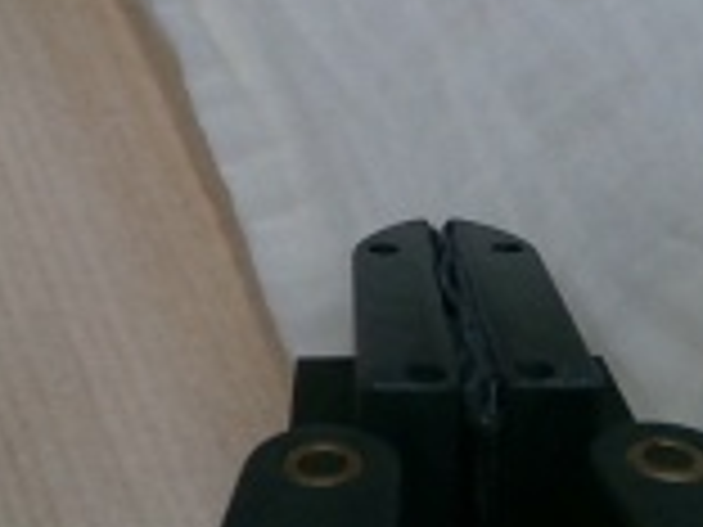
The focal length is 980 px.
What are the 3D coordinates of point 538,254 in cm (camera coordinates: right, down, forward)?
(1.8, -0.1, 9.3)

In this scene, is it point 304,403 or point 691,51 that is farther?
point 691,51

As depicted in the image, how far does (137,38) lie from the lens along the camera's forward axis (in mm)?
134

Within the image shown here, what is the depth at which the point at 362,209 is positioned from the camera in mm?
121

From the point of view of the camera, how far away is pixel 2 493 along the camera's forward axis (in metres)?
0.114

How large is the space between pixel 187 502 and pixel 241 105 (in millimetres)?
51

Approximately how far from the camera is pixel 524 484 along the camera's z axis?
75 millimetres

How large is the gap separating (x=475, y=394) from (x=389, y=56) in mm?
62

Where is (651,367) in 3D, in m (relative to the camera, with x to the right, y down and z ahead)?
(0.030, 0.010, 0.097)

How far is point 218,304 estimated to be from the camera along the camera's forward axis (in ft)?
0.390

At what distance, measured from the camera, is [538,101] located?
124 mm

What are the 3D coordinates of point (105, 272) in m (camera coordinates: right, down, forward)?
(-0.031, 0.001, 0.122)

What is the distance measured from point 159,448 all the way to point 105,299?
0.066 ft

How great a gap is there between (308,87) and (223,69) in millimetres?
12

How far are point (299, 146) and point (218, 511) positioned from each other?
4.6cm

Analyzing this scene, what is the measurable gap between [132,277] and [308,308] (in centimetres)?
2.3

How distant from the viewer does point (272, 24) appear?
13.2 cm

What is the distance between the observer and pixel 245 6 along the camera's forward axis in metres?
0.134

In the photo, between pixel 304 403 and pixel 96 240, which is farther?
pixel 96 240

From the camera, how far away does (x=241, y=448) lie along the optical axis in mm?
113

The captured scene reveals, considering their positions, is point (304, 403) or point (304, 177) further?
point (304, 177)
